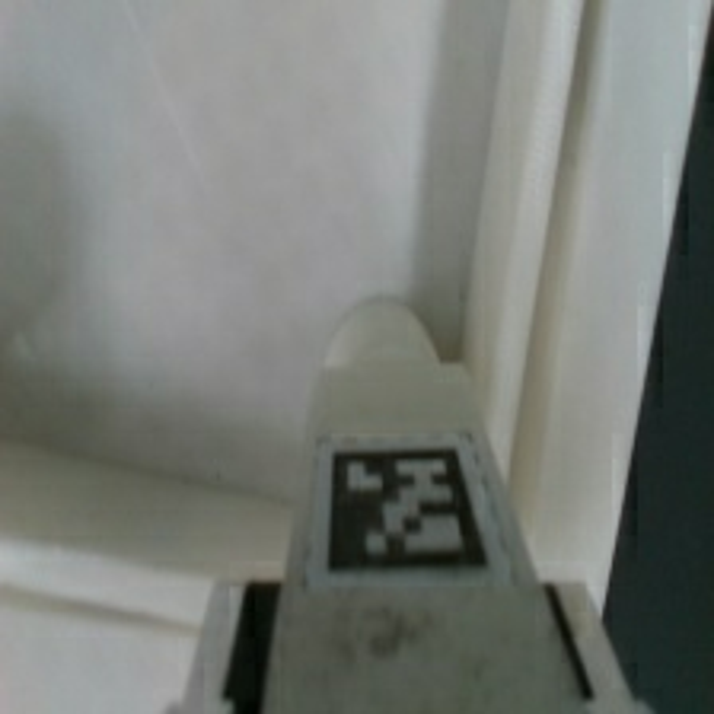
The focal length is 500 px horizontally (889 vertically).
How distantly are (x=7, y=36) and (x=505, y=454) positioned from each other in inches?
4.83

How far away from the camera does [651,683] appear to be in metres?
0.155

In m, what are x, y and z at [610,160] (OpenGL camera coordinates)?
(0.050, 0.021, -0.101)

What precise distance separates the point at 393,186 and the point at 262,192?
32 mm

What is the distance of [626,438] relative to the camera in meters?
0.110

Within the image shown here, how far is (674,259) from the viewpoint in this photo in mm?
134

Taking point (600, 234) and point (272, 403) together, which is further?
point (272, 403)

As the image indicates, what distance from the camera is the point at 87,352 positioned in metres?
0.125

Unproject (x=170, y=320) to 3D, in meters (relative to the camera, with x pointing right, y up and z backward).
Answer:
(-0.048, 0.004, -0.126)

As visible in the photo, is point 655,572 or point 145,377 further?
point 655,572

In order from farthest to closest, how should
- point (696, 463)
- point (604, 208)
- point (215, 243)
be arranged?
point (696, 463)
point (215, 243)
point (604, 208)

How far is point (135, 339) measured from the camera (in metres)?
0.126

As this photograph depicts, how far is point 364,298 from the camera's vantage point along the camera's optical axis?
0.129 m

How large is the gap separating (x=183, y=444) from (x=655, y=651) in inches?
5.60

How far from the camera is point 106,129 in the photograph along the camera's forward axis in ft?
0.386

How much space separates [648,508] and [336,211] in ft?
0.334

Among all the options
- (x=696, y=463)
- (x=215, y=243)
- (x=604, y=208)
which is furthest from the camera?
(x=696, y=463)

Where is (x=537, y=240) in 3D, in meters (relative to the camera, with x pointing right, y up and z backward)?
(0.036, 0.013, -0.103)

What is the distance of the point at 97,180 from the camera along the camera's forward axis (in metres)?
0.119

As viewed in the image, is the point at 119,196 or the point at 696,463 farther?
the point at 696,463

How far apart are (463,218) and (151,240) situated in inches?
3.03

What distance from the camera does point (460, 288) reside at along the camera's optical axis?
13.0cm

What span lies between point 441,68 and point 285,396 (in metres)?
0.060
